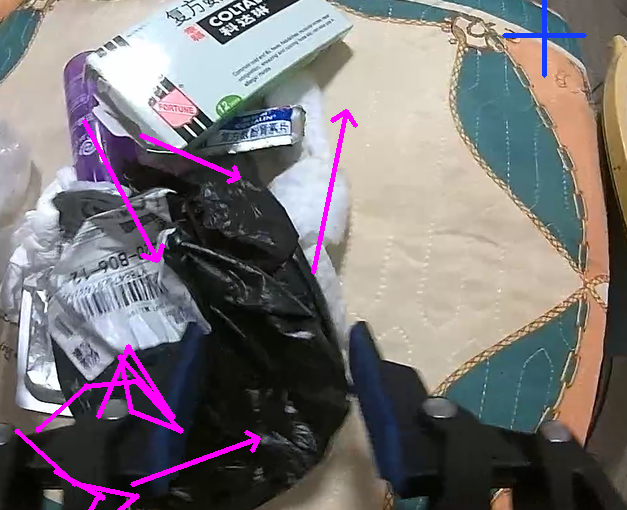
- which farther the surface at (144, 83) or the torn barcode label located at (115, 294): surface at (144, 83)
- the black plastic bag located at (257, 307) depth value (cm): 11.9
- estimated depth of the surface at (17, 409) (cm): 15.4
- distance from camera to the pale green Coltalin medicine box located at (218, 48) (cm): 16.4
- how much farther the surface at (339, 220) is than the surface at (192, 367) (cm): 6.3
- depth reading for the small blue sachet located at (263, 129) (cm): 17.1
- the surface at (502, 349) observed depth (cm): 16.7
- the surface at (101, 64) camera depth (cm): 14.7
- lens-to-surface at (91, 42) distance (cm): 20.7
